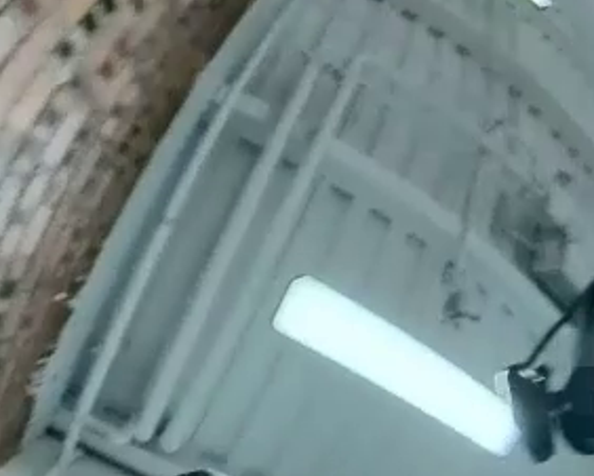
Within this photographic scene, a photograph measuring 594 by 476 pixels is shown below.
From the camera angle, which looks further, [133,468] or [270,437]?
[270,437]

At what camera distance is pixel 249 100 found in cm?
150.0

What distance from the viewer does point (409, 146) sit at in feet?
6.558

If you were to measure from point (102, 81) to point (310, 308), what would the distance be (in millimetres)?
843

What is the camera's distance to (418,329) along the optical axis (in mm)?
1705

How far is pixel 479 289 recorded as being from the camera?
5.835 feet

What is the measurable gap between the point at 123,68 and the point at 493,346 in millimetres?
2262

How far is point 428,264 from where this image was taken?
1838 millimetres

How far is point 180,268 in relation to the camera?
1.365m

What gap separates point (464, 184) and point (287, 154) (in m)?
1.231

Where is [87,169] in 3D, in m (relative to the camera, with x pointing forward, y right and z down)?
(0.644, -0.451, -0.185)

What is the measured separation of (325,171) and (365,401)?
1.128 metres

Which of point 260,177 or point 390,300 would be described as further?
point 390,300

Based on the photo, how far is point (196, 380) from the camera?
1.067m

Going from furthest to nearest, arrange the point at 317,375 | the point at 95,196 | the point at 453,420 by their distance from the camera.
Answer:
the point at 317,375 → the point at 453,420 → the point at 95,196

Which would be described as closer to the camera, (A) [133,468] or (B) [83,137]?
(B) [83,137]

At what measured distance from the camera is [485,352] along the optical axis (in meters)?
1.859

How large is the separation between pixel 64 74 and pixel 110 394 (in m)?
1.233

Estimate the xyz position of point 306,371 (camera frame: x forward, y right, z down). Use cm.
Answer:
(142.8, 6.6, 61.2)

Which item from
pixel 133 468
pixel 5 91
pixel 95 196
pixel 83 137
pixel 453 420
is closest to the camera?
pixel 5 91

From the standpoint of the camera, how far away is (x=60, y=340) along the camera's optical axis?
825mm

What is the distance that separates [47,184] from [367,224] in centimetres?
149.9

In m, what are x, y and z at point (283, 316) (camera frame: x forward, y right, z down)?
(1.013, -0.038, 0.248)
